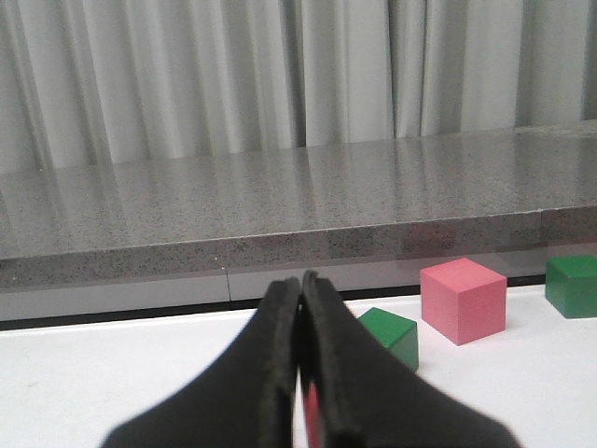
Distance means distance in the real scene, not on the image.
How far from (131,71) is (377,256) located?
84.9 cm

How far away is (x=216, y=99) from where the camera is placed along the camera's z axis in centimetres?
111.4

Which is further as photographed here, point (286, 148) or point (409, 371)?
point (286, 148)

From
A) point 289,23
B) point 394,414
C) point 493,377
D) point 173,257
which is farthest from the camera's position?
point 289,23

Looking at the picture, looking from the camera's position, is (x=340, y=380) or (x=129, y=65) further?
(x=129, y=65)

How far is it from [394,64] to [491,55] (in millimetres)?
232

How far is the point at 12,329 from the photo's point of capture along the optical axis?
0.579m

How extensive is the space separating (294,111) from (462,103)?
1.392ft

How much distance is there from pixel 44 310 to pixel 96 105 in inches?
27.55

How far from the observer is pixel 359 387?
0.226 feet

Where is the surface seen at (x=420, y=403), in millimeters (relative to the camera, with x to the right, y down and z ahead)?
(17, 28, 65)

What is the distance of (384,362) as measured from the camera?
7.7 centimetres

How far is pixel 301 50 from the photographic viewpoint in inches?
42.40

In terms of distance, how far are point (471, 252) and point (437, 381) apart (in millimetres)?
182

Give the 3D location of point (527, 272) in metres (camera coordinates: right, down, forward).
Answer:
(0.275, 0.083, 0.555)

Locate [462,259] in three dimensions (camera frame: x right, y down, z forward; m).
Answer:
(0.179, 0.062, 0.505)

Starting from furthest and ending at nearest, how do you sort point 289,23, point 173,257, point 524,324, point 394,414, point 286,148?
point 286,148, point 289,23, point 173,257, point 524,324, point 394,414

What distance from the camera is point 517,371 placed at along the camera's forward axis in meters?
0.415

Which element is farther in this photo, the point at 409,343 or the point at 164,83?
the point at 164,83

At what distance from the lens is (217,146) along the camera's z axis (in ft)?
3.808

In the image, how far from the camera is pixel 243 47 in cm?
108.5

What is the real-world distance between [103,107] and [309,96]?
1.620 feet

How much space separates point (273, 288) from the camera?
114 millimetres
